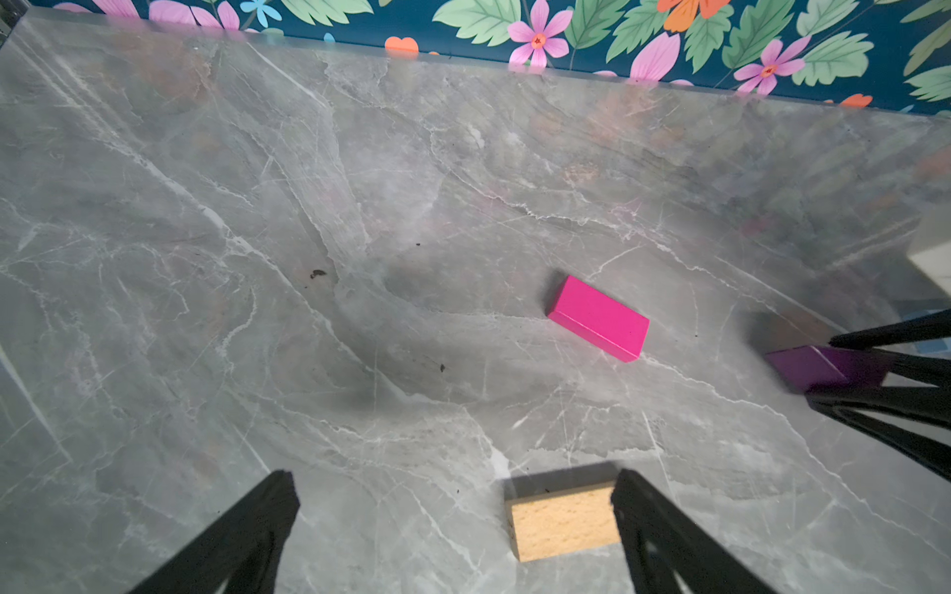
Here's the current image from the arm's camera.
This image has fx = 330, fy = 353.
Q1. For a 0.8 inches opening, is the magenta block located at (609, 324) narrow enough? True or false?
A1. false

